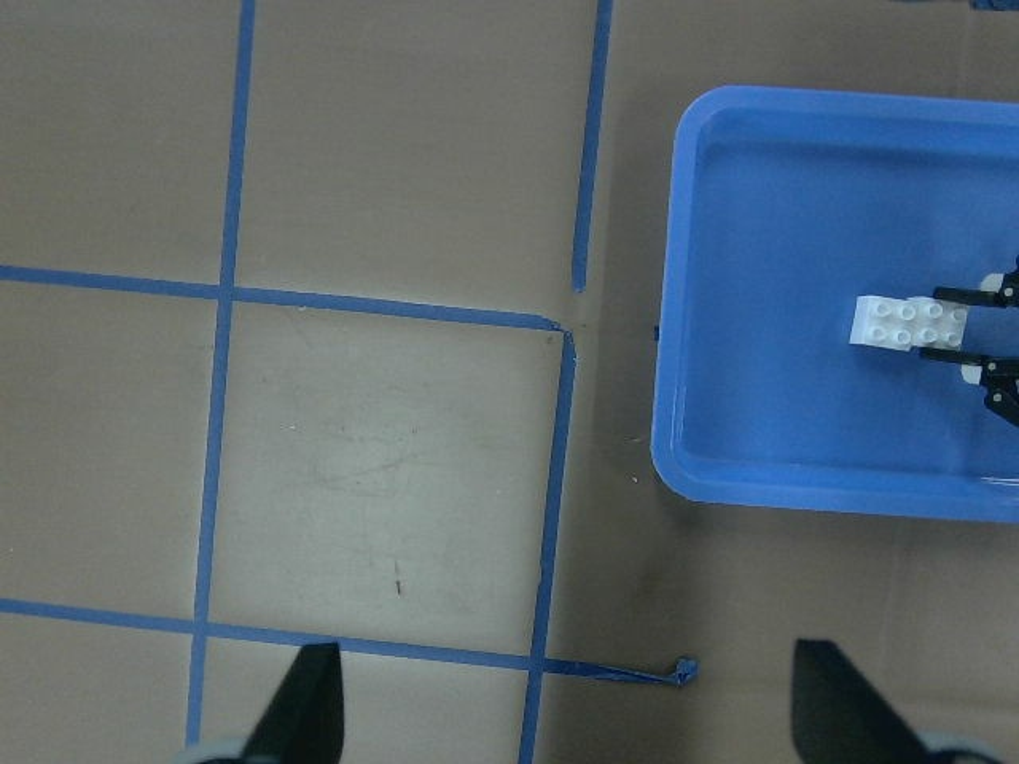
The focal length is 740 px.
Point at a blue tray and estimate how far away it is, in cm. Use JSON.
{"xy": [815, 199], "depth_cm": 49.3}
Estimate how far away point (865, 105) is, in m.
0.458
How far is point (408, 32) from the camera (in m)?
0.498
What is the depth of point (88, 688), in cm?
53.0
